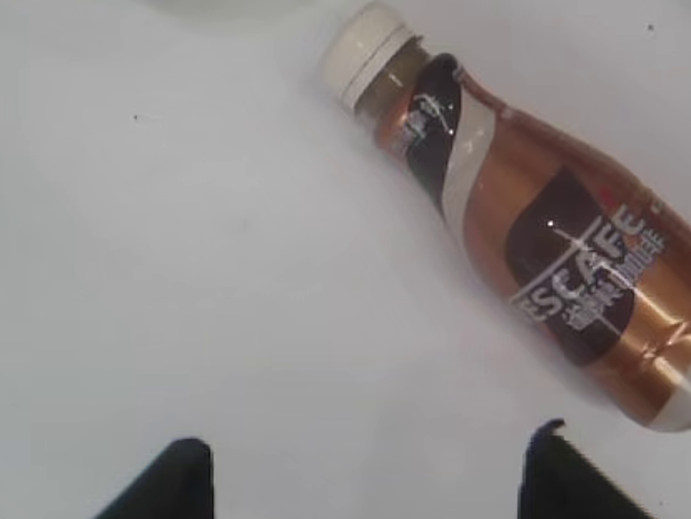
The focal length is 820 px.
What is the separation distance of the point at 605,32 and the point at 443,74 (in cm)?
7.9

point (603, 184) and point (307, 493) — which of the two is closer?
point (603, 184)

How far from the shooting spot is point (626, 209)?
0.799 ft

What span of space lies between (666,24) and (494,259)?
11.6 cm

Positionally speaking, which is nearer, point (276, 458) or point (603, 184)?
point (603, 184)

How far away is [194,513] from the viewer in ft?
0.347

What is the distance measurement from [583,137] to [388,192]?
0.073 meters

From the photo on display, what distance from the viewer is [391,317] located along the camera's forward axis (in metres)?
0.292

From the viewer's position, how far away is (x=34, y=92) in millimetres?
290

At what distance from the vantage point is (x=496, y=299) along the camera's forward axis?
29.4 cm

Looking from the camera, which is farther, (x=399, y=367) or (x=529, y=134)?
(x=399, y=367)

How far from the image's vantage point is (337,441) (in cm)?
29.1

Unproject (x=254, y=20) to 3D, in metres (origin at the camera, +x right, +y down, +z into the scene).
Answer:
(-0.032, -0.084, 0.292)

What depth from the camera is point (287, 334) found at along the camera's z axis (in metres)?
0.291

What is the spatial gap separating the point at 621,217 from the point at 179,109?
15.3 cm

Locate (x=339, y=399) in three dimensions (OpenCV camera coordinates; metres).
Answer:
(-0.002, 0.050, 0.292)

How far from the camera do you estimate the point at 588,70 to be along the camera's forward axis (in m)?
0.296

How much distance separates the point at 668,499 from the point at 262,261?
169mm

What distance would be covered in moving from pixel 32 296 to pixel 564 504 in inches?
9.29

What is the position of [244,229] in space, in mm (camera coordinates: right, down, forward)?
(-36, -11, 291)

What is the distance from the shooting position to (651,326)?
9.47 inches
